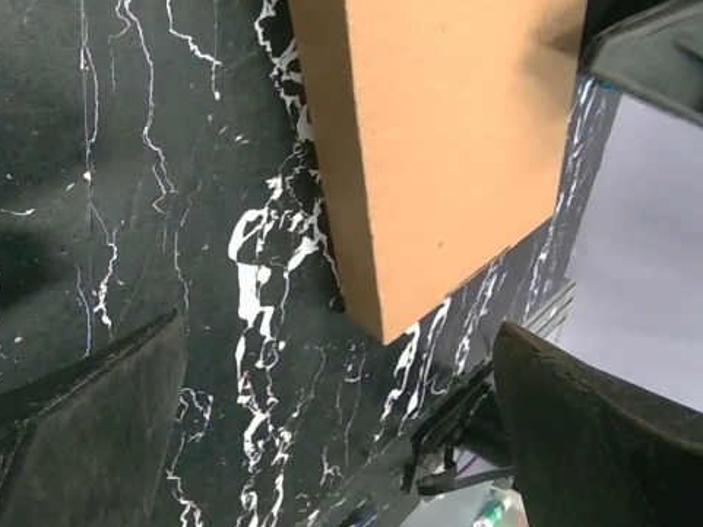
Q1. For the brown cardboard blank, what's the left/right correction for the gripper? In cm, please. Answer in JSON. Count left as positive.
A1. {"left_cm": -3.3}

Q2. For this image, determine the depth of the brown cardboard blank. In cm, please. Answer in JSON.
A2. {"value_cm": 18.8}

